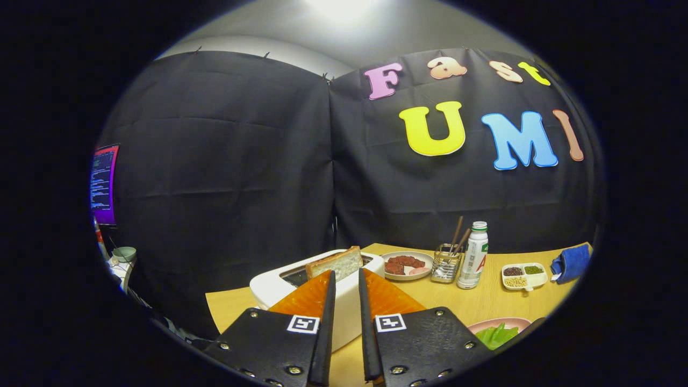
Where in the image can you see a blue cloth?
(572, 262)

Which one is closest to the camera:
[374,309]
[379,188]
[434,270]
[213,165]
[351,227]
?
[374,309]

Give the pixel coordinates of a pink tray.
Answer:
(497, 322)

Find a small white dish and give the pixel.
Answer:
(524, 276)

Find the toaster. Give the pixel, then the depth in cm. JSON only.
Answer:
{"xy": [270, 288], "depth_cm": 16.9}

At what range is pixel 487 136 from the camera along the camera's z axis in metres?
0.530

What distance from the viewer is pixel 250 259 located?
0.701m

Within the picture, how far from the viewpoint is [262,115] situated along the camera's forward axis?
0.761 m

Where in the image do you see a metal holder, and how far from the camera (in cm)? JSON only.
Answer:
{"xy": [448, 264], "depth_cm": 39.3}

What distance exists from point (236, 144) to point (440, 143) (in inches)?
37.60

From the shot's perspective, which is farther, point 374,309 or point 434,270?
point 434,270

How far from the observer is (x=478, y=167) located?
1.912 ft

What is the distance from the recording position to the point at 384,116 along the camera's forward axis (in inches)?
33.81

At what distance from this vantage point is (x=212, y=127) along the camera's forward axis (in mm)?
577

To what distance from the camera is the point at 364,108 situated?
940 millimetres

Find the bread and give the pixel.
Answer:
(336, 263)

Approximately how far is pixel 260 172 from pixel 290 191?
0.194 meters

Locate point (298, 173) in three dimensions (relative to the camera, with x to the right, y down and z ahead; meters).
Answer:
(-0.269, -0.167, 0.922)

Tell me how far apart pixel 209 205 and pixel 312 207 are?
55.7 cm

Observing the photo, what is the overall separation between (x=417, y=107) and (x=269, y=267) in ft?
3.939

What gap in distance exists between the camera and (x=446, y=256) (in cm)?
40.0

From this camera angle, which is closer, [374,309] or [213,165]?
[374,309]

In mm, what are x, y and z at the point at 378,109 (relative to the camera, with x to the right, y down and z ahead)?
(176, -599, 878)
